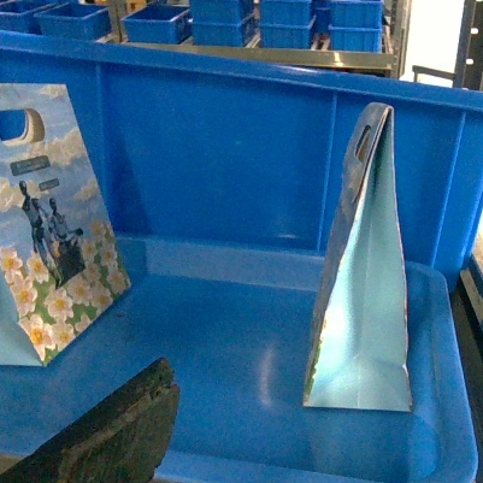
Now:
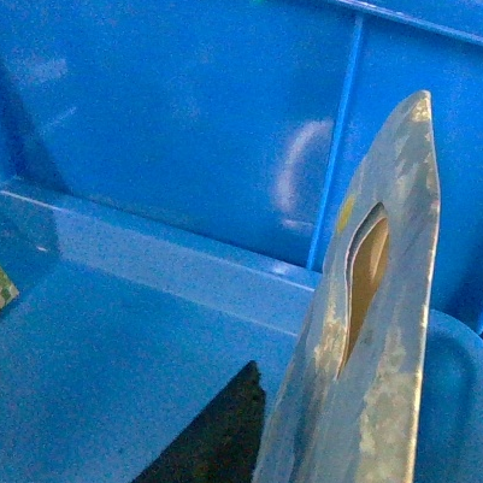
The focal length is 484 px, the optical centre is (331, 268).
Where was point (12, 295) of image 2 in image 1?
[128, 285]
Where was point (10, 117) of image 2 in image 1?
[123, 184]
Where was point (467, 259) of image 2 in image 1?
[412, 223]
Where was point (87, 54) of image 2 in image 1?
[183, 136]
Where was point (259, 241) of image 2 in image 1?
[284, 241]
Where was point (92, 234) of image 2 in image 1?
[172, 252]
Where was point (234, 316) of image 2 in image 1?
[273, 288]
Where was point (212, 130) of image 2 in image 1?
[256, 169]
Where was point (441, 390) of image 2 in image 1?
[413, 298]
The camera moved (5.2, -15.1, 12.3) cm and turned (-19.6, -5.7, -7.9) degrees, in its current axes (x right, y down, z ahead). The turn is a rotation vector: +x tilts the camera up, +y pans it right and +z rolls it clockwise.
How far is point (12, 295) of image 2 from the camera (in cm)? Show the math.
Same point in image 1: (128, 285)
Lens distortion: small
Without the rotation = (128, 285) rotated by (19.6, 5.7, 7.9) degrees = (184, 91)
Parallax in y = 91 - 295 = -204 px
Pixels from centre = 91 - 268 = -177 px
Depth = (focal length * move down - pixels from centre * move ahead) / parallax = (484 * (-15.1) - (-177) * 12.3) / (-204) = (-7308.4 - (-2177.1)) / (-204) = -5131.3 / (-204) = 25.2 cm
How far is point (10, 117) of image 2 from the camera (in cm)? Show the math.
Same point in image 1: (123, 184)
Lens distortion: small
Without the rotation = (123, 184) rotated by (19.6, 5.7, 7.9) degrees = (181, -27)
Parallax in x = 181 - 10 = 171 px
Pixels from centre = 181 - 331 = -150 px
Depth = (focal length * move right - pixels from centre * move ahead) / parallax = (484 * 5.2 - (-150) * 12.3) / 171 = (2516.8 - (-1845)) / 171 = 4361.8 / 171 = 25.5 cm
